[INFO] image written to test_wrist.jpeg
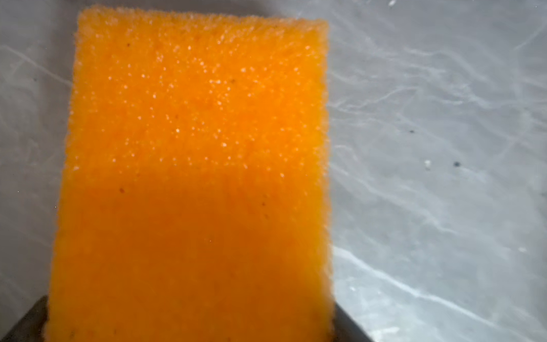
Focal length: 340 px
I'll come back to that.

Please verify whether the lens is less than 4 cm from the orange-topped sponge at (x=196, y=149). nope
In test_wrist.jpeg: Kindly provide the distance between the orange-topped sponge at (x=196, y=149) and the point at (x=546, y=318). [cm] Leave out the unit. 12.9
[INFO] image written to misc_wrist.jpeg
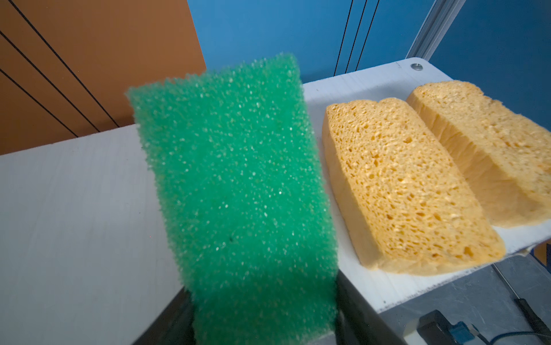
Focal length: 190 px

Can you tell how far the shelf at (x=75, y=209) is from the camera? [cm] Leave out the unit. 14.9
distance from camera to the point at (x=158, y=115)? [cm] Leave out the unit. 7.3
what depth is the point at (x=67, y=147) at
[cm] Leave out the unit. 18.3
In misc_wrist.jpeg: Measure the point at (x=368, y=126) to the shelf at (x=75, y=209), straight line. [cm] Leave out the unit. 22.8
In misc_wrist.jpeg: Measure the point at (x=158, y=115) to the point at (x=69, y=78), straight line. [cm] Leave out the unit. 38.2
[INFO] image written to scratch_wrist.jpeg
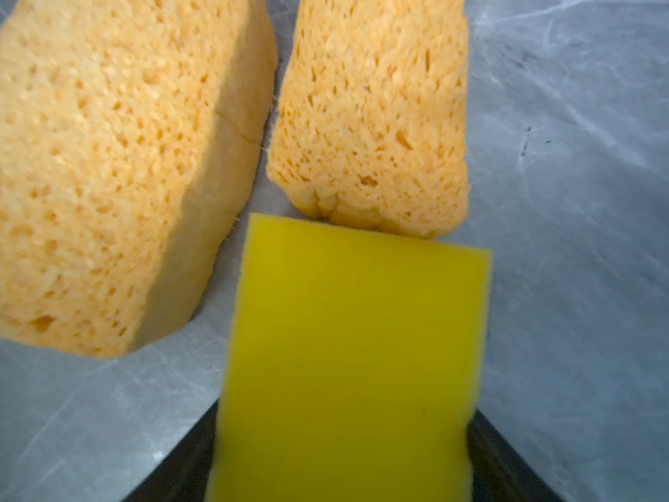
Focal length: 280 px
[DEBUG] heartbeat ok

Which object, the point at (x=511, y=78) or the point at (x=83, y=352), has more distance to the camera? point at (x=511, y=78)
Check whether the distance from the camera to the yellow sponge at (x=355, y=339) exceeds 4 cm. yep
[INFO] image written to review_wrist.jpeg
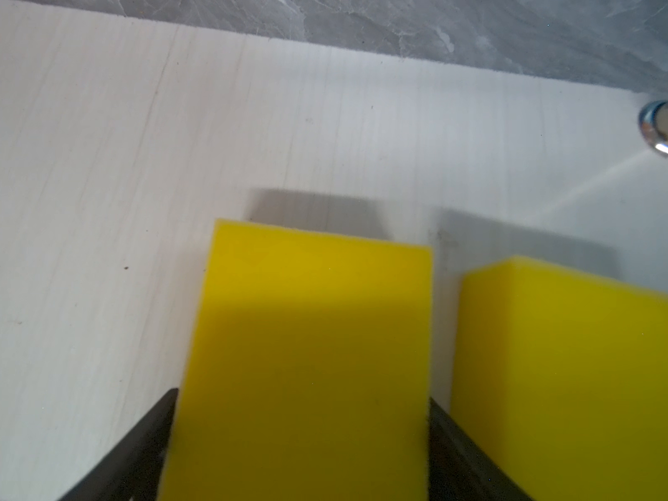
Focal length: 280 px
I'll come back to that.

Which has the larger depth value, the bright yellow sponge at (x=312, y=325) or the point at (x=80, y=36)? point at (x=80, y=36)
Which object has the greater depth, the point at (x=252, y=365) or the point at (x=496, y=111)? point at (x=496, y=111)
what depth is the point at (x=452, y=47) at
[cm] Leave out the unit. 23.8
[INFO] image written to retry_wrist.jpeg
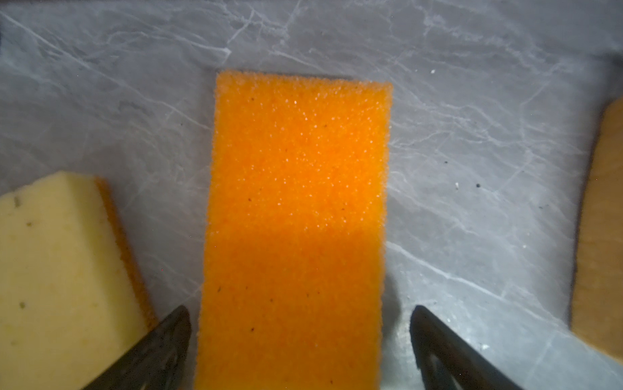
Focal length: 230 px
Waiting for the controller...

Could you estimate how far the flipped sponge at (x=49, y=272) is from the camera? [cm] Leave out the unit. 7.9
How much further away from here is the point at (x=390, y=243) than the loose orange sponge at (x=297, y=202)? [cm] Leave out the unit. 2.2
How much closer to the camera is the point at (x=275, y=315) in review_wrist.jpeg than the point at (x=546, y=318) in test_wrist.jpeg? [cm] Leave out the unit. 6.2
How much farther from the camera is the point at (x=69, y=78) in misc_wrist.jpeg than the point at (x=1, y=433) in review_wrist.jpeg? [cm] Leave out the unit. 22.2
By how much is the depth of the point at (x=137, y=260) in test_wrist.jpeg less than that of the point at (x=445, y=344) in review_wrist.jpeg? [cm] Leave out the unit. 3.1
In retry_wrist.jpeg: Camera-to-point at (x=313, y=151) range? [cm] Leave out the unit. 8.7
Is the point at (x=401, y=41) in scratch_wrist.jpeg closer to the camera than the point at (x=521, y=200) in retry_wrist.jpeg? yep
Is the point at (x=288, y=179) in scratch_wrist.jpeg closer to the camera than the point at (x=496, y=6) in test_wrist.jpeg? yep
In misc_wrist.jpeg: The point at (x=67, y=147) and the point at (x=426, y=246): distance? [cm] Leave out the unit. 28.7
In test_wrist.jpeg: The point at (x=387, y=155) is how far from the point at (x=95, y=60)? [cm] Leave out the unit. 9.8
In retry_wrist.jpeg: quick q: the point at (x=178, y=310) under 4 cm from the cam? nope
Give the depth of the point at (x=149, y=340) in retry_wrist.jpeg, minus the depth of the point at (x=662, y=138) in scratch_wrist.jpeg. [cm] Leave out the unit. -3.7
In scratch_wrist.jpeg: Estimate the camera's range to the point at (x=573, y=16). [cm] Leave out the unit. 11.4
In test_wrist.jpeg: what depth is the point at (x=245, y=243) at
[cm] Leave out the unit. 9.4
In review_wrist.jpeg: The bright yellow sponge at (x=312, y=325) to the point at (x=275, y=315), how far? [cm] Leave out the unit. 1.1
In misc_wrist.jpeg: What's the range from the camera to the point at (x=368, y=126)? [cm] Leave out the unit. 13.6
